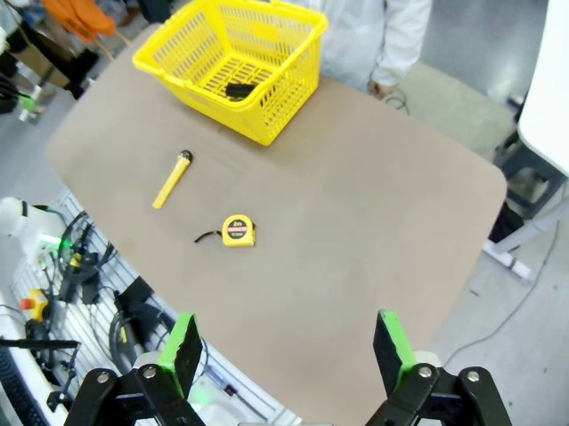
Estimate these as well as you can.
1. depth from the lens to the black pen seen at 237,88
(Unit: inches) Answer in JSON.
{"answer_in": 26.0}
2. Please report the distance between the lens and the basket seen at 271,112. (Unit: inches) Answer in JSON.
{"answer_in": 22.6}
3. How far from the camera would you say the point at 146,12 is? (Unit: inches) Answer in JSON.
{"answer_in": 84.6}
